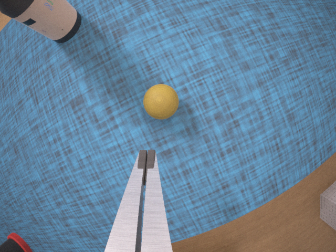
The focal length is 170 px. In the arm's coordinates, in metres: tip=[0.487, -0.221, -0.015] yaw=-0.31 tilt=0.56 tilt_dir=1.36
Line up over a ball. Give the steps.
Ball: pixel (160, 101)
Spot straight below the gripper: (158, 137)
Gap right in the picture ≈ 0.007 m
Gap up in the picture ≈ 0.042 m
Picture right, in the arm's axes = (cos(yaw), sin(yaw)) = (cos(-0.31), sin(-0.31)) = (0.952, -0.305)
Picture up, in the arm's axes = (-sin(yaw), cos(yaw)) = (0.305, 0.952)
Move = gap right × picture right + gap up × picture up = 0.007 × (0.952, -0.305) + 0.042 × (0.305, 0.952) = (0.019, 0.038) m
Target = tip + move = (0.487, -0.221) + (0.019, 0.038) = (0.506, -0.183) m
Distance to move = √(0.019² + 0.038²) = 0.042 m
Lined up to begin with (within 0.02 m)? 0.042 ≥ 0.02, so no
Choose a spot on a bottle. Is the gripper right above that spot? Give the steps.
Bottle: pixel (45, 16)
Spot straight below the gripper: (158, 137)
Gap right in the picture ≈ -0.130 m
Gap up in the picture ≈ 0.155 m
Picture right, in the arm's axes = (cos(yaw), sin(yaw)) = (cos(-0.31), sin(-0.31)) = (0.952, -0.305)
Picture up, in the arm's axes = (-sin(yaw), cos(yaw)) = (0.305, 0.952)
Move = gap right × picture right + gap up × picture up = -0.130 × (0.952, -0.305) + 0.155 × (0.305, 0.952) = (-0.076, 0.187) m
Target = tip + move = (0.487, -0.221) + (-0.076, 0.187) = (0.411, -0.034) m
Distance to move = √((-0.076)² + 0.187²) = 0.202 m
Lined up (within 0.02 m)? 0.202 ≥ 0.02, so no
